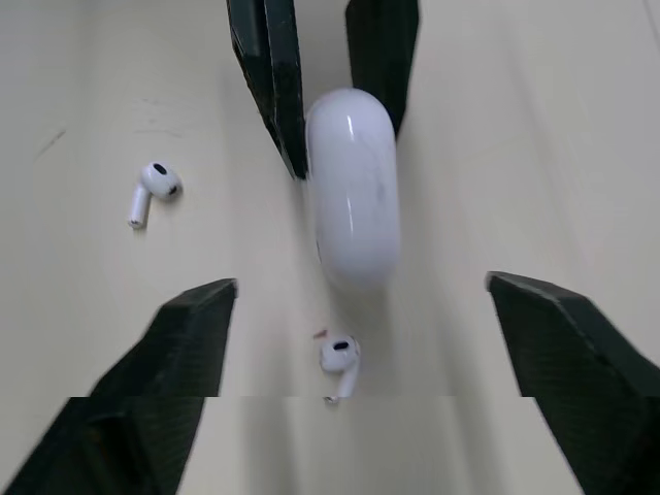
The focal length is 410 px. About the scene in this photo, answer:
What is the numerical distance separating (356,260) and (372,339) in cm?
9.2

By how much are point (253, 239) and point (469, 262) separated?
10.2 cm

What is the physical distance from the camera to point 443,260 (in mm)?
190

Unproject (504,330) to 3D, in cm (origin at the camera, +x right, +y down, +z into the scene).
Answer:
(4.2, 2.0, 9.8)

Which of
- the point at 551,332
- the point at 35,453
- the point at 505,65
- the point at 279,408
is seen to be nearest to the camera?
the point at 35,453

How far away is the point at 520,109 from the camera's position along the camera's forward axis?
0.218 metres

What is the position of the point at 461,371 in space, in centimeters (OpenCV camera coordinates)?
(5.7, 5.4, 17.8)

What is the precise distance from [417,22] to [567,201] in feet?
0.458

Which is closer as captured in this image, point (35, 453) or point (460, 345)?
point (35, 453)

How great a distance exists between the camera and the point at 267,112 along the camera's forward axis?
0.109 m

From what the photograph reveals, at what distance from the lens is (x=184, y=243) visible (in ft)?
0.587

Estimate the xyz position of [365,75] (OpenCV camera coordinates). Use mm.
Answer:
(10, -50, 116)

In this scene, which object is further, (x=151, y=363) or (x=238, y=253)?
(x=238, y=253)

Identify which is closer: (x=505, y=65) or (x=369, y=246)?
(x=369, y=246)

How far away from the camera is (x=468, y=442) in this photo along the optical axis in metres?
0.170

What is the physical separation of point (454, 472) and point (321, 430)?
5.8cm

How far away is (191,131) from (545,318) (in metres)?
0.172

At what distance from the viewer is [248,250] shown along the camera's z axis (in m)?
0.181

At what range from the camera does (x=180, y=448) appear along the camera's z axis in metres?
0.072

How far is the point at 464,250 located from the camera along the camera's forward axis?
0.632 ft

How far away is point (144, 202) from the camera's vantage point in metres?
0.179

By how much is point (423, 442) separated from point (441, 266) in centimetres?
7.7

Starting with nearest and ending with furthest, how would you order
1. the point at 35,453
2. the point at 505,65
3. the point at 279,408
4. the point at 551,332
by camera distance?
the point at 35,453, the point at 551,332, the point at 279,408, the point at 505,65
